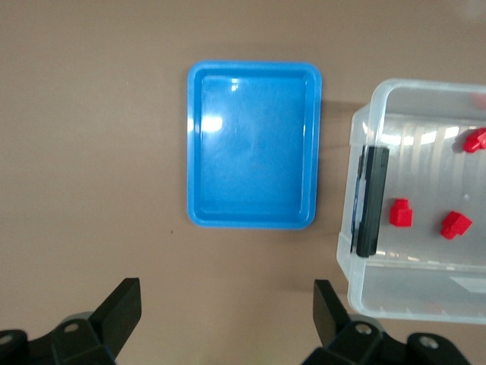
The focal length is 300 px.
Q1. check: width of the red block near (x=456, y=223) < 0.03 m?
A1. no

